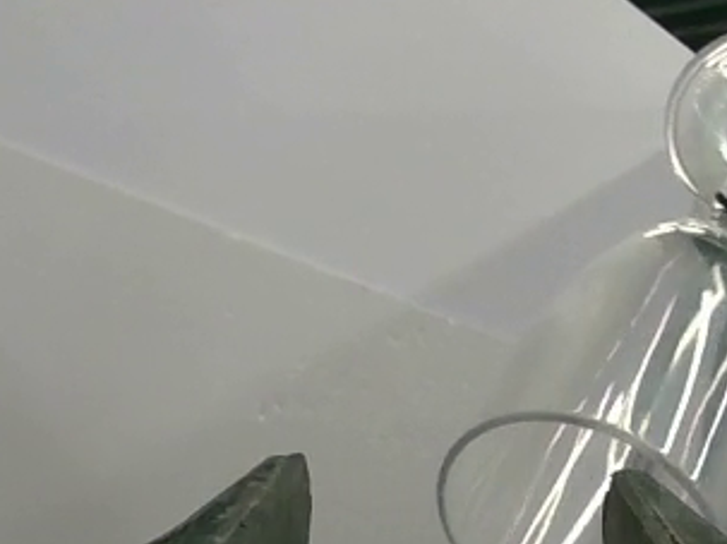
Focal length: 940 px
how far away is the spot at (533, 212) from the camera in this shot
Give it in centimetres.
Roughly 87.0 centimetres
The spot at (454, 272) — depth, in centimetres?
Roughly 81.7 centimetres
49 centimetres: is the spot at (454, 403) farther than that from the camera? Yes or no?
Yes
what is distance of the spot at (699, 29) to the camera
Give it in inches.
Roughly 120.8 inches
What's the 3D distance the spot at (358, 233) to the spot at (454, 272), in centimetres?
Roughly 10.3 centimetres
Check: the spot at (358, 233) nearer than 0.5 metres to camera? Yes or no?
No
